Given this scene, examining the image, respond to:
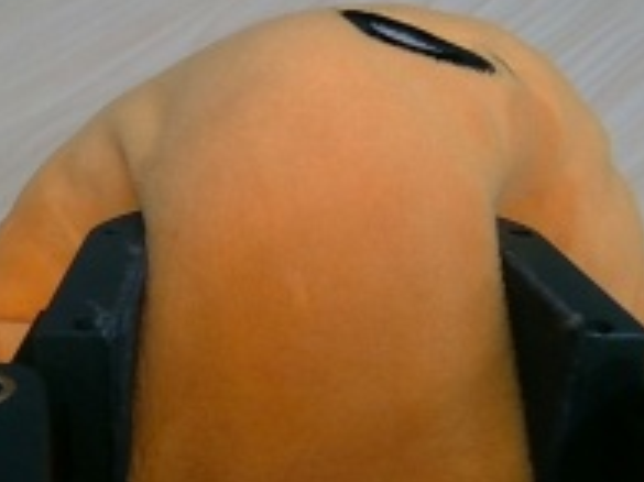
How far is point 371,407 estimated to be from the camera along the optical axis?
8.5 centimetres

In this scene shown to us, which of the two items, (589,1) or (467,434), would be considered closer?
(467,434)

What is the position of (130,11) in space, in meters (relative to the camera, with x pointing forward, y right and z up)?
(0.308, -0.086, 0.102)

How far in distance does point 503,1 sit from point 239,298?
0.267 metres

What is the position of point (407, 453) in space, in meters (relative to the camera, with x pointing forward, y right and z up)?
(0.085, 0.010, -0.024)

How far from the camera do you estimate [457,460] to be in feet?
0.279

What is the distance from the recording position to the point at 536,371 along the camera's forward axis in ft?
0.274

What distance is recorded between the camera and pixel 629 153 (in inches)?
10.30

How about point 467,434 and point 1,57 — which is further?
point 1,57

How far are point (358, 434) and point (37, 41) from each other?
0.882ft

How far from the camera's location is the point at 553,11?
0.309 meters

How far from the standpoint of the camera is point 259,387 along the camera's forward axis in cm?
8.5

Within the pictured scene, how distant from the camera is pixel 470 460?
85 mm

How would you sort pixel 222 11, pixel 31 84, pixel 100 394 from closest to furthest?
pixel 100 394 < pixel 31 84 < pixel 222 11

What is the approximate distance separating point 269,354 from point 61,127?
0.688 feet

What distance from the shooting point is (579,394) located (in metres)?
0.076

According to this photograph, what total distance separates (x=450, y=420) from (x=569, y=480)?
0.044 ft
